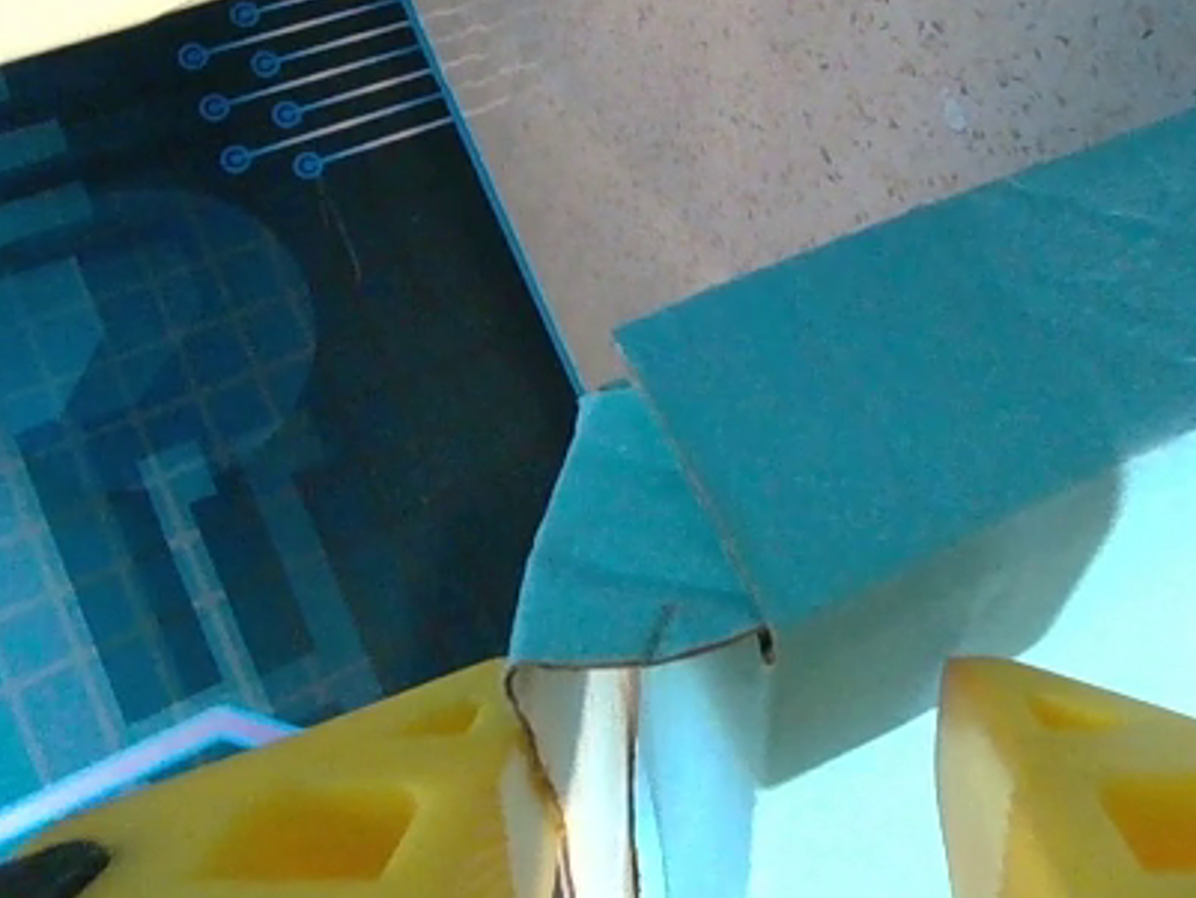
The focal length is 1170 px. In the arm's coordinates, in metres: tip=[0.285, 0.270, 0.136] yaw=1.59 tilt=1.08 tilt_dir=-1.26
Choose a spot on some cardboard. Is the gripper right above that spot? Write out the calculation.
Cardboard: at (967, 428)
Going straight down, the gripper lands at: (755, 717)
Offset right in the image ≈ -0.006 m (measured parallel to the ground, though from here the point appears right of the landing spot)
Offset up in the image ≈ 0.017 m
Image right, in the arm's axes = (cos(yaw), sin(yaw)) = (cos(1.59), sin(1.59)) = (-0.019, 1.000)
Image up, in the arm's axes = (-sin(yaw), cos(yaw)) = (-1.000, -0.019)
Move = offset right × image right + offset up × image up = -0.006 × (-0.019, 1.000) + 0.017 × (-1.000, -0.019) = (-0.017, -0.006) m
Goal = tip + move = (0.285, 0.270) + (-0.017, -0.006) = (0.268, 0.264) m
Length of the move = √((-0.017)² + (-0.006)²) = 0.018 m
Lined up (within 0.02 m)? 0.018 < 0.02, so yes
